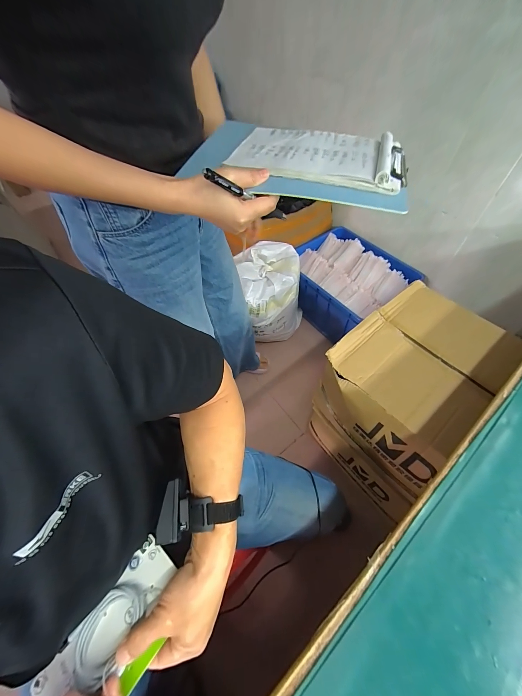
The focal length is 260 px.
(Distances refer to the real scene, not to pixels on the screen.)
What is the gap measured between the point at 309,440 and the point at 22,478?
3.632 ft

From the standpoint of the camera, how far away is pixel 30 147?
27.2 centimetres

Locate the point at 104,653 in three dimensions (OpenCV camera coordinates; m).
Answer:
(-0.174, 0.344, 0.302)

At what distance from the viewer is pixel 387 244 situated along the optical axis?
52.78 inches

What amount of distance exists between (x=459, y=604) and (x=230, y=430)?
31.6cm

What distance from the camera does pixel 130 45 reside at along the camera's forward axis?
0.878ft

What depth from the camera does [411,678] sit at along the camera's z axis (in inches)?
9.58

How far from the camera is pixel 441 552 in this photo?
29.9cm

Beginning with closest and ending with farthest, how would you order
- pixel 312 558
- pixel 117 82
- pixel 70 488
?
1. pixel 70 488
2. pixel 117 82
3. pixel 312 558

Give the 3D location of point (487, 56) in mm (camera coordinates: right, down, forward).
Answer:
(781, -998, 849)

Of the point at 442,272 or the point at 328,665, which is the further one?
the point at 442,272

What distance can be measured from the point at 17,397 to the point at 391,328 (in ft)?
2.371

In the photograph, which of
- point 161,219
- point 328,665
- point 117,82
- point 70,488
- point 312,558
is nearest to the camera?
point 70,488

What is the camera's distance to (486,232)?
993mm

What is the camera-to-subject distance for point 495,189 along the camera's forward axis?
916 mm

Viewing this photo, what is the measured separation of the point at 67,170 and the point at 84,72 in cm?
10.9

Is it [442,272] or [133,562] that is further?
[442,272]

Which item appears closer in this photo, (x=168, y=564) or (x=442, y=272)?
(x=168, y=564)

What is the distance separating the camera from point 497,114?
80.7cm

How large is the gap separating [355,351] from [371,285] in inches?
32.93

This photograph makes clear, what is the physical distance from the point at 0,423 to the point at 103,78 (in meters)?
0.368

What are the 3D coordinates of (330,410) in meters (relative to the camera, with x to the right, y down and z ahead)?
(0.212, 0.188, 0.768)

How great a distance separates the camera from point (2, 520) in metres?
0.163
